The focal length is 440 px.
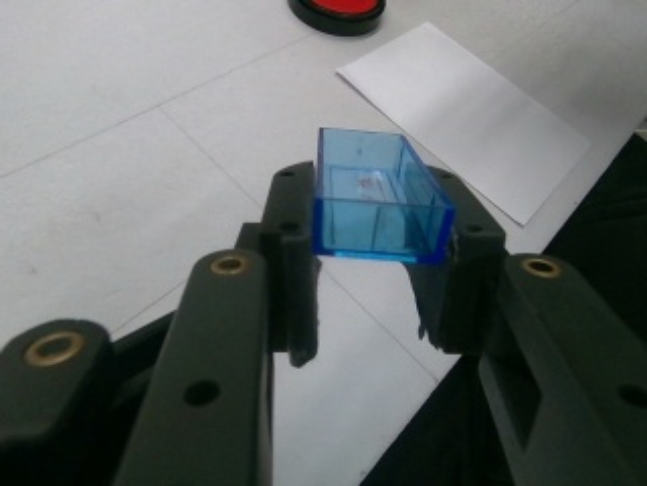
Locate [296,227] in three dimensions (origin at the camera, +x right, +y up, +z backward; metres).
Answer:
(-0.005, 0.003, -0.087)

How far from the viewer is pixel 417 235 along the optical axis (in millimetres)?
90

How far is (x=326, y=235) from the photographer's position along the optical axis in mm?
92

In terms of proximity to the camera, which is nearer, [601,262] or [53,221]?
[53,221]

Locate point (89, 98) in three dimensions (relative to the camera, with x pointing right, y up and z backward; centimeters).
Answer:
(-12.2, 7.6, -23.1)

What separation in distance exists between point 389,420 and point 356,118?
0.554 ft

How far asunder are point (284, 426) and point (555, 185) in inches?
8.37

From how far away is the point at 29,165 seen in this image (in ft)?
0.672

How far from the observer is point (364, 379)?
0.606ft

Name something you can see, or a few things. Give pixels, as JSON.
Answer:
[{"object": "clear blue plastic cap", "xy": [379, 199]}]

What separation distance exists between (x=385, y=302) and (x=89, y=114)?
6.96 inches

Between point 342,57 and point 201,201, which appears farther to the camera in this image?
point 342,57

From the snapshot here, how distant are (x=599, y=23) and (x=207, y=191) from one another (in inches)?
14.89

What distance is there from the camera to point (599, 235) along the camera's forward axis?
258 millimetres

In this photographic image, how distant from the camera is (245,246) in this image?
93 mm

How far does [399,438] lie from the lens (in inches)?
6.95

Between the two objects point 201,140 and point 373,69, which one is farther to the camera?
point 373,69

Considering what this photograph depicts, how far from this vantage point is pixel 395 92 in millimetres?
280
